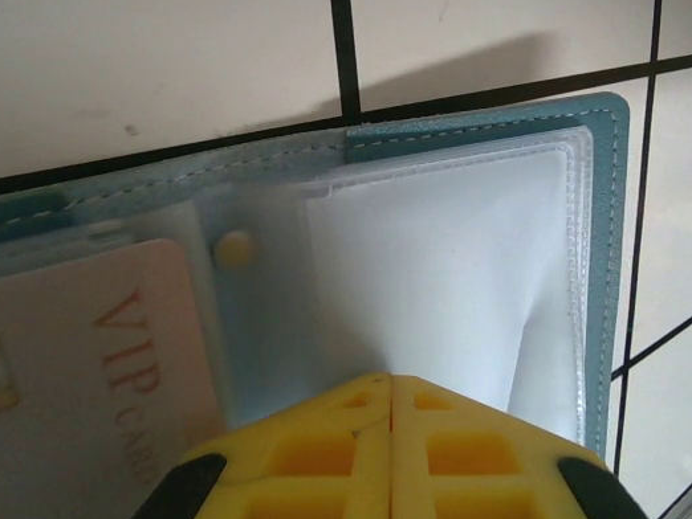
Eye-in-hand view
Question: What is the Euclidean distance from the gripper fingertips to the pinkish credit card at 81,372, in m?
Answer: 0.050 m

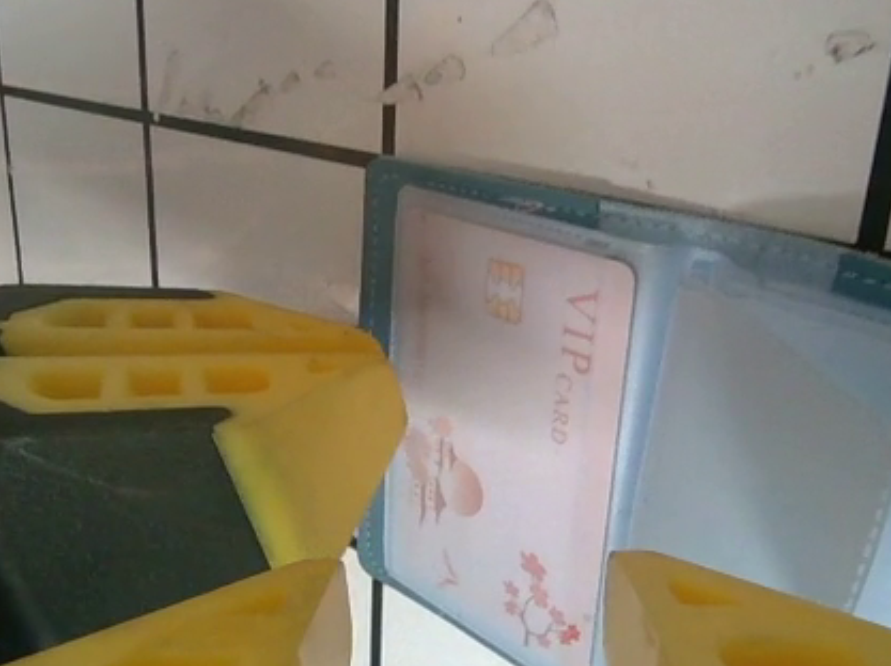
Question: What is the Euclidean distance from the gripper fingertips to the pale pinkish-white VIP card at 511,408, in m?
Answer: 0.079 m

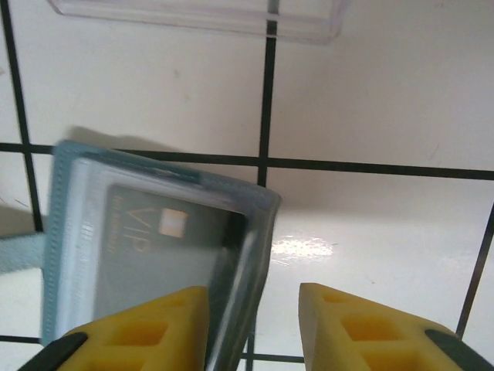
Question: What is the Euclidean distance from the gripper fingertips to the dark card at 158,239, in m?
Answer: 0.049 m

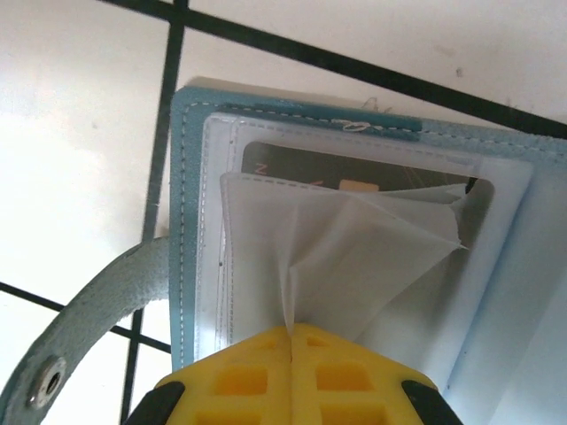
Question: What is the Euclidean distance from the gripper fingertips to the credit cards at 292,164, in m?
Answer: 0.048 m

